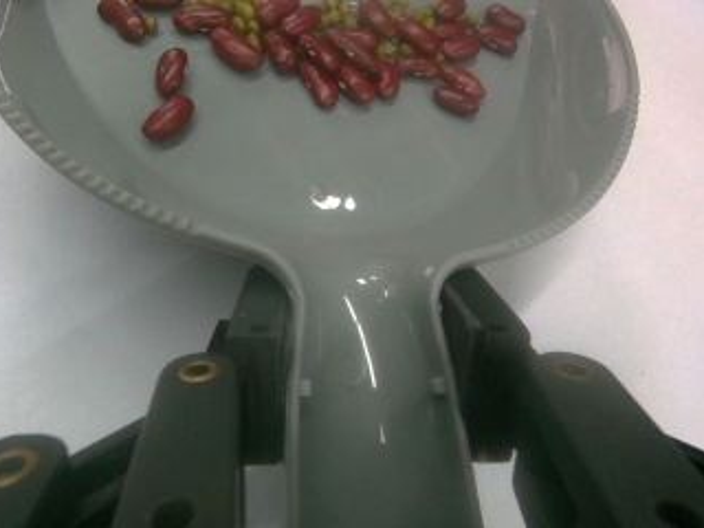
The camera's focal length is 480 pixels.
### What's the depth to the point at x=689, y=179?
20.9 centimeters

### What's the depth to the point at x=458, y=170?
13.9 centimeters

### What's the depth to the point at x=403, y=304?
8.2 centimeters

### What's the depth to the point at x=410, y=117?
14.0 centimeters

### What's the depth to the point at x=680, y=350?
16.6 centimeters

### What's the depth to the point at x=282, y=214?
11.0 centimeters

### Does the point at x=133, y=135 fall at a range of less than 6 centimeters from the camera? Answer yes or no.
no

